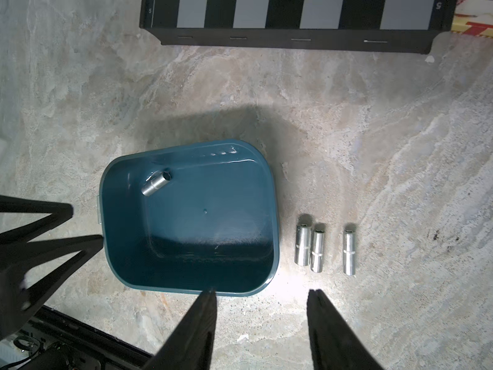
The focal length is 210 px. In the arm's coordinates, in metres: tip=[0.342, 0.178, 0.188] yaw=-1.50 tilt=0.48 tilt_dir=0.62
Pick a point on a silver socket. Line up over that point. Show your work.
Silver socket: pixel (303, 230)
Where the gripper would land: (296, 216)
Offset right in the image: about 0.010 m
Offset up in the image: about -0.012 m
Image right, in the arm's axes = (cos(yaw), sin(yaw)) = (cos(-1.50), sin(-1.50)) = (0.071, -0.997)
Image up, in the arm's axes = (-sin(yaw), cos(yaw)) = (0.997, 0.071)
Move = offset right * image right + offset up * image up = 0.010 * (0.071, -0.997) + (-0.012) * (0.997, 0.071) = (-0.011, -0.011) m
Target = tip + move = (0.342, 0.178) + (-0.011, -0.011) = (0.331, 0.167) m
Distance to move = sqrt((-0.011)^2 + (-0.011)^2) = 0.016 m
Lined up to begin with (within 0.02 m)? 0.016 < 0.02, so yes
